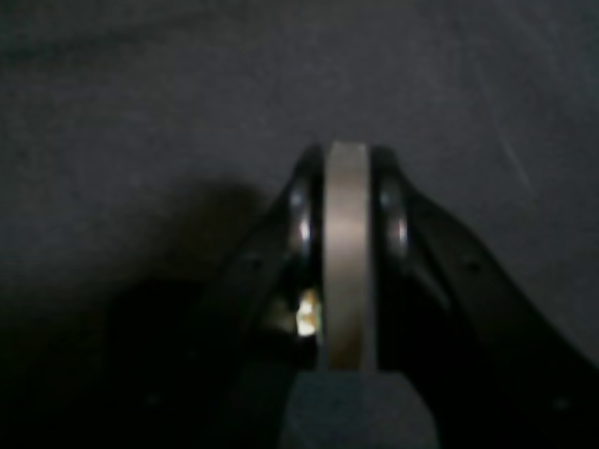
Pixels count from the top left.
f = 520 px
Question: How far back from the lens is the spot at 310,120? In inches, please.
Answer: 6.5

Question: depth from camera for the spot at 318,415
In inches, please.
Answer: 6.7

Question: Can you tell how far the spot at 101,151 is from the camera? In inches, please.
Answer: 5.8

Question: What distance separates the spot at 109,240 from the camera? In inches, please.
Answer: 5.8

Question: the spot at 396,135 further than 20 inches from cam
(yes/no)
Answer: No

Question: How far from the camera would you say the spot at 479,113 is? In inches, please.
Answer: 7.3

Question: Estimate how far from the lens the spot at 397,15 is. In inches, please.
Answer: 6.8

